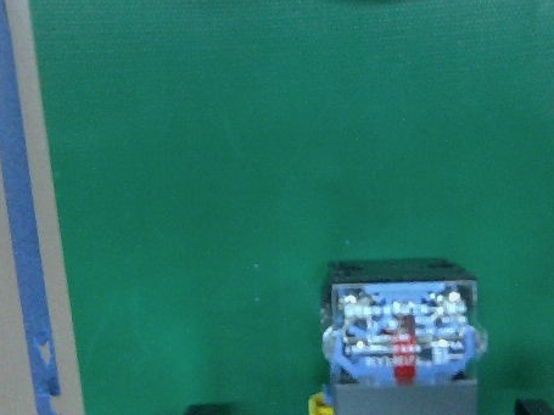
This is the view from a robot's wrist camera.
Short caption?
Boxy device on green surface

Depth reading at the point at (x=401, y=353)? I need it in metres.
Roughly 0.131 m.

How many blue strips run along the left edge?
There is one blue strip.

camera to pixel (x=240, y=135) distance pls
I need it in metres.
0.145 m from the camera.

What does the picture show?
A blurry view of a green surface with a dark, boxy object with a pale blue and red front near the bottom right, and a blue and beige border on the left.

